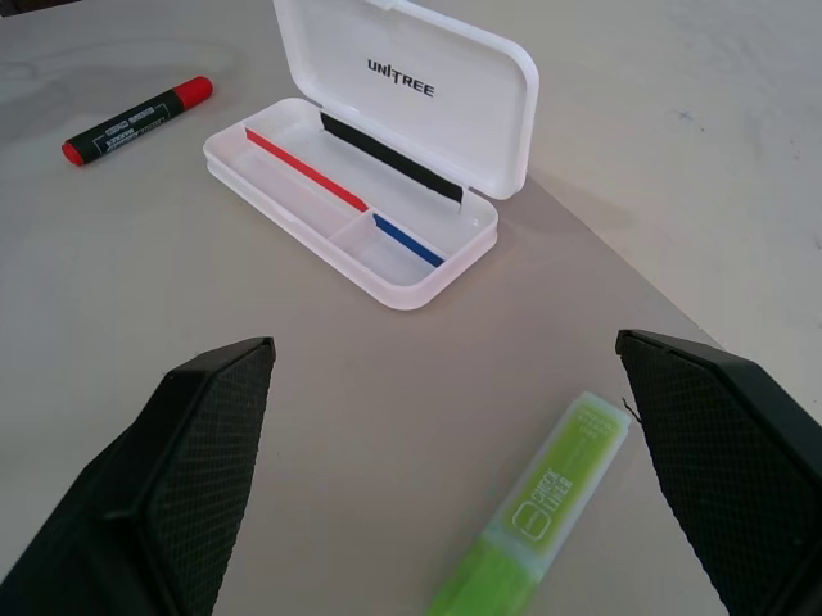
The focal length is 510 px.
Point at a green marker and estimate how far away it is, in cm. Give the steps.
Position in the image: (540, 512)
Opposite edges: (506, 500), (563, 540)
Size in pixels = √((563 - 506)² + (540 - 500)²) = 70 px
Real size ≈ 2.4 cm
Depth = focal length · real size / size in pixels = 510 · 2.4 / 70 = 17.5 cm
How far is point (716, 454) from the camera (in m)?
0.07
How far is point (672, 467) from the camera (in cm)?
8.2
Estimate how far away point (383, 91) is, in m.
0.29
